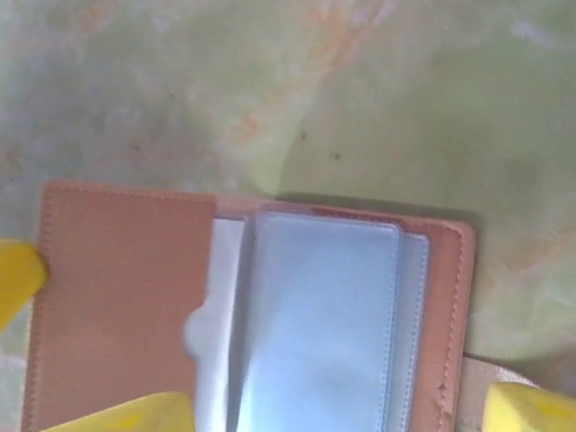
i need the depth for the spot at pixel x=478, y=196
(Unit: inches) Close to 6.4 inches.
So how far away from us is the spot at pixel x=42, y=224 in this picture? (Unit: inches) It's roughly 7.4 inches from the lens.
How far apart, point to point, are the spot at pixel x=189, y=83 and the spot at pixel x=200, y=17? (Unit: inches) That's roughly 1.1 inches.
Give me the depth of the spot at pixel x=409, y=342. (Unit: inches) Roughly 6.7 inches from the viewpoint.
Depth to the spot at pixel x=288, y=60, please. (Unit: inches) The spot at pixel x=288, y=60 sits about 8.1 inches away.
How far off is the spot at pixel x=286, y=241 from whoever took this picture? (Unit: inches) It's about 7.4 inches away.
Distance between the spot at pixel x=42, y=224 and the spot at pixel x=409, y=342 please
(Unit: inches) Looks like 5.1 inches.
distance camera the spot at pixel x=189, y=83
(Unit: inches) It's about 9.2 inches away.
